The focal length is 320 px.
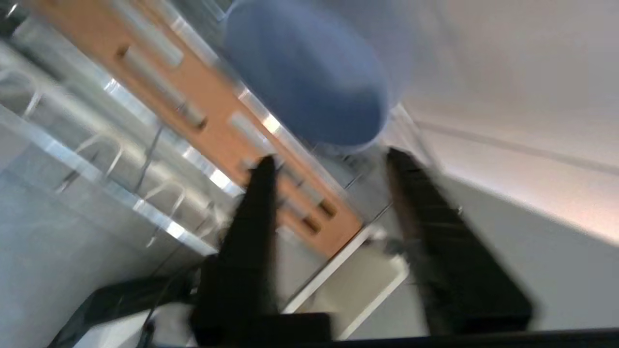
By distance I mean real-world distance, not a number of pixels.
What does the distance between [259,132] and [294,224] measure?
75 mm

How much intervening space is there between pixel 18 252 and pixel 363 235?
83.5 cm

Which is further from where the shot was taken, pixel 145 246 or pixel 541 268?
pixel 145 246

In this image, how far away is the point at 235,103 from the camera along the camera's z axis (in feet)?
0.69

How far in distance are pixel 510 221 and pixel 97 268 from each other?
2.842 ft

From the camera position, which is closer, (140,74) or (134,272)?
(140,74)

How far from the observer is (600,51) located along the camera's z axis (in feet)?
0.66

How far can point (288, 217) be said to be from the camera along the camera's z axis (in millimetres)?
241

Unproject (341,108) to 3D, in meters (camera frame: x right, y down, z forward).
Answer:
(0.024, -0.051, 0.229)

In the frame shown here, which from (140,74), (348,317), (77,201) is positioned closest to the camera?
(140,74)

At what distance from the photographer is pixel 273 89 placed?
0.24 meters

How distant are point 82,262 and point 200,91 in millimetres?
763

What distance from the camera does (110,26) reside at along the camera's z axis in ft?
0.60

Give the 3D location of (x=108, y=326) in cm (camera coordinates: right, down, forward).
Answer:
(-37.6, 28.2, 58.8)

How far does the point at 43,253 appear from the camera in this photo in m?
0.72

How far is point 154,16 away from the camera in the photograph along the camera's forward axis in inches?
7.24

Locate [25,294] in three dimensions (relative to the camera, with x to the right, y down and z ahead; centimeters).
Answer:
(-67.2, 27.9, 74.5)

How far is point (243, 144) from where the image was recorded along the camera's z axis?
0.716 feet

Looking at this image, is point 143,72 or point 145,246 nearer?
point 143,72

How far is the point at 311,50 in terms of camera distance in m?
0.23

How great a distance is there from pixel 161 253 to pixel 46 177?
11.47 inches

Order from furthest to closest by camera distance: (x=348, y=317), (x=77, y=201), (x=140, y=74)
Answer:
(x=77, y=201) > (x=348, y=317) > (x=140, y=74)
